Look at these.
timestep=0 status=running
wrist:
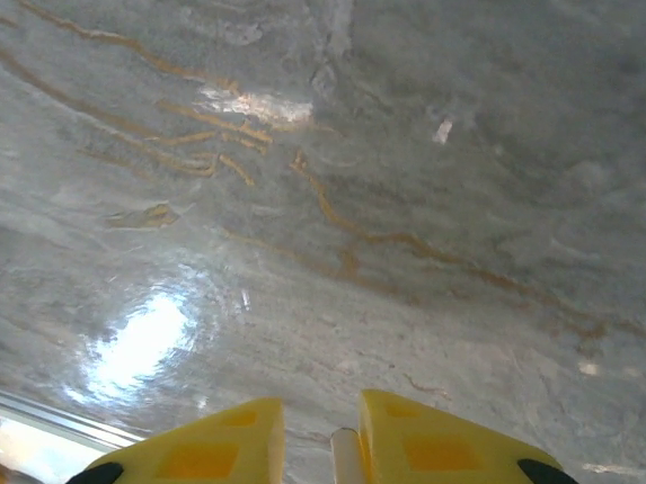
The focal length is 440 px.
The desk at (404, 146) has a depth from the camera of 7.3 centimetres.
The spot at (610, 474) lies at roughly 13.0 centimetres from the camera.
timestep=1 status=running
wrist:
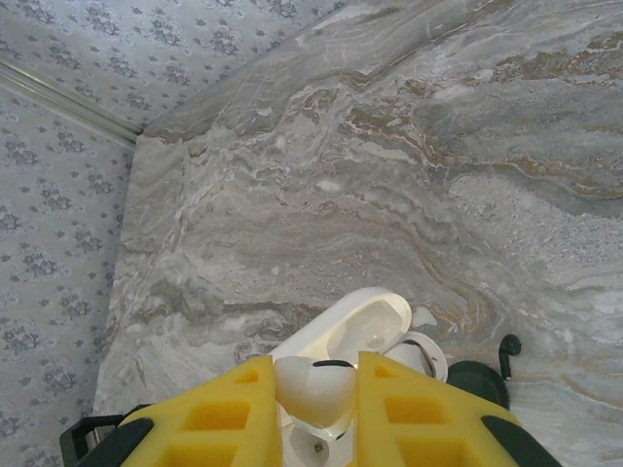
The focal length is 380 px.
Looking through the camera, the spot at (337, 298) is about 37.8 centimetres away.
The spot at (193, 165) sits 59.6 centimetres from the camera.
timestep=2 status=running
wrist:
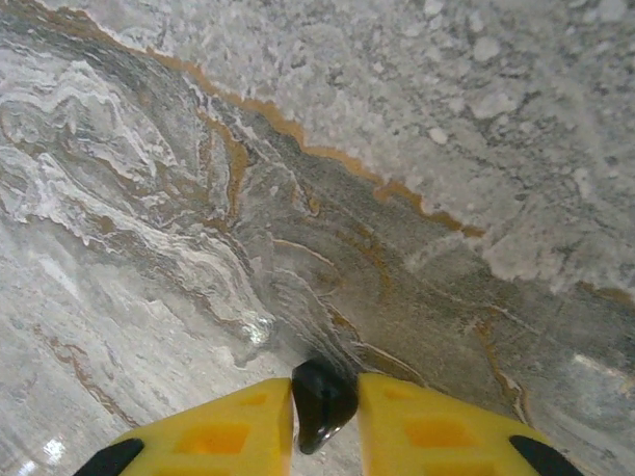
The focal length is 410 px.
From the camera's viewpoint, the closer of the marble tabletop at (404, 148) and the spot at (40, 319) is the marble tabletop at (404, 148).
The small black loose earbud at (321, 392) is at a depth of 8.8 centimetres.
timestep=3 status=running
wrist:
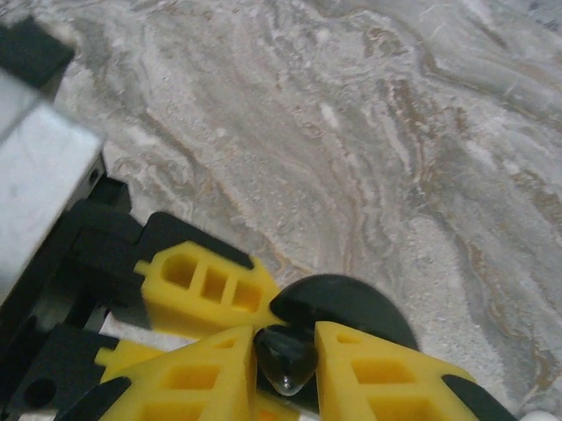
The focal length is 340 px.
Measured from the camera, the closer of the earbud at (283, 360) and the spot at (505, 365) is the earbud at (283, 360).
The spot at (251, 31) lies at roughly 39.8 centimetres from the camera.
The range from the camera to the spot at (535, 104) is 35.9 centimetres.
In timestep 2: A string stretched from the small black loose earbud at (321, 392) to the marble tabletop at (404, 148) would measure 5.4 centimetres.
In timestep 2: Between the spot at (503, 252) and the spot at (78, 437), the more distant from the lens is the spot at (78, 437).
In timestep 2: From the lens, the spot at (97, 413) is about 15.9 centimetres away.
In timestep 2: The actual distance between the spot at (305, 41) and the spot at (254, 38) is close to 1.0 centimetres.
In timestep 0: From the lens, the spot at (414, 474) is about 6.0 centimetres away.
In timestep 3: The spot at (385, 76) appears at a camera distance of 37.3 centimetres.
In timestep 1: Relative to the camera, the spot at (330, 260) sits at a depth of 39.6 centimetres.
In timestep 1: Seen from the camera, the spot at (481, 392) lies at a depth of 26.6 centimetres.
